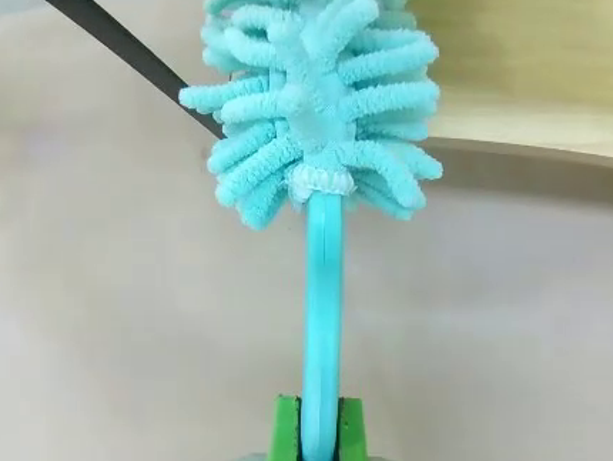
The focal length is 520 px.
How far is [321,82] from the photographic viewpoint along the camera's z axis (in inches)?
4.89

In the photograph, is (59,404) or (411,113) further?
(59,404)

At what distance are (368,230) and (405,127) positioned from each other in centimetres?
24.4

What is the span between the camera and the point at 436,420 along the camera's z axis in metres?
0.347

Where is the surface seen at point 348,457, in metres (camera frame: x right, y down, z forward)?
(0.010, 0.053, 0.112)

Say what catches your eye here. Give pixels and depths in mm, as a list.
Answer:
- shelf [576,50]: 202 mm
- teal duster [320,50]: 123 mm

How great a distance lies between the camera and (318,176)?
0.409ft

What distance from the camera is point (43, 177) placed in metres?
0.444

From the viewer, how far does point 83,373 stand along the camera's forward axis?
0.410m

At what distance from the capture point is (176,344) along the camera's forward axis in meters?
0.395

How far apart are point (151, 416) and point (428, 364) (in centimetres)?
22.7

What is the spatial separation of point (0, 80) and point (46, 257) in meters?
0.216

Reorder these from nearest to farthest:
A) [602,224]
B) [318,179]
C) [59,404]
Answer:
[318,179] → [602,224] → [59,404]

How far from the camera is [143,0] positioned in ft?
1.464

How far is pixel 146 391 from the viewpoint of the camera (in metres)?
0.395

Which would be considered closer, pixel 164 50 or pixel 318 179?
pixel 318 179

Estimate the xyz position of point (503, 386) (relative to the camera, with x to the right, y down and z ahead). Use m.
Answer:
(0.144, 0.110, 0.340)

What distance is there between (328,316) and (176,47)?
14.84 inches
